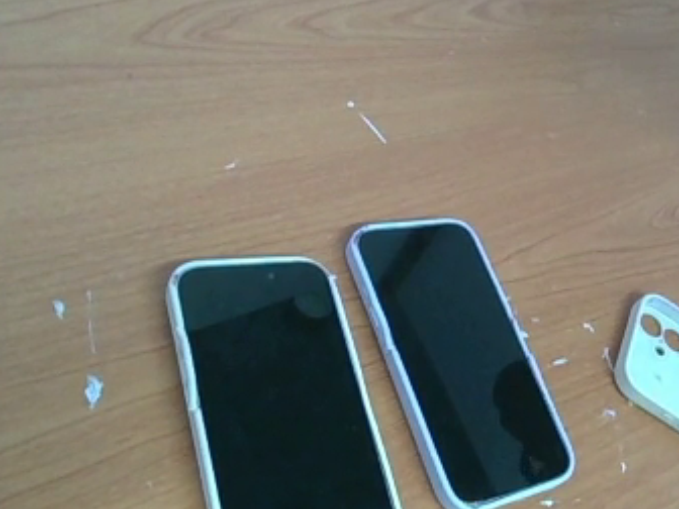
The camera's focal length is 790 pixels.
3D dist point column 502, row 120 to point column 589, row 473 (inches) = 9.2
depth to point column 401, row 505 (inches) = 13.3
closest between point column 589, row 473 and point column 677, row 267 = point column 589, row 473
